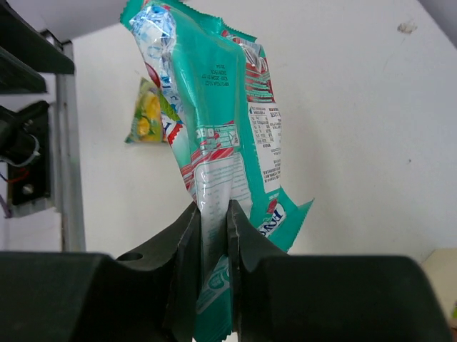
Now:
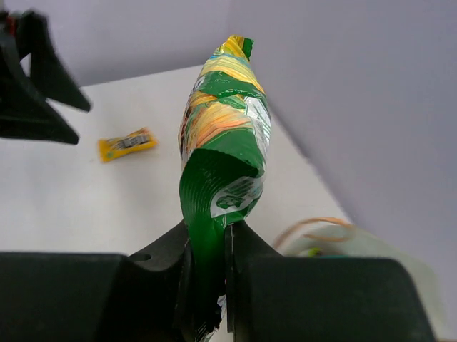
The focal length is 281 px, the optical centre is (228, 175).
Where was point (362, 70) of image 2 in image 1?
out of view
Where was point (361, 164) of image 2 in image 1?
out of view
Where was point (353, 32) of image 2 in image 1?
out of view
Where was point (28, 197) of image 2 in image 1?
[109, 141]
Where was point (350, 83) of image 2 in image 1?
out of view
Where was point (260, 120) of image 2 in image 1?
moved
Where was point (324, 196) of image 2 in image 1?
out of view
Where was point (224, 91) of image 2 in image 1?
moved
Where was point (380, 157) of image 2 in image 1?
out of view
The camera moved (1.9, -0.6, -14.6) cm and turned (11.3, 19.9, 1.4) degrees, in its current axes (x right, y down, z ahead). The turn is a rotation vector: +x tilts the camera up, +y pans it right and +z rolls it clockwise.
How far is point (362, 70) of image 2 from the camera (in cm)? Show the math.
In image 1: out of view, so can't triangulate
Depth ≈ 52.7 cm
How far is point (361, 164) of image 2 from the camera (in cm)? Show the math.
In image 1: out of view, so can't triangulate
Depth ≈ 59.9 cm
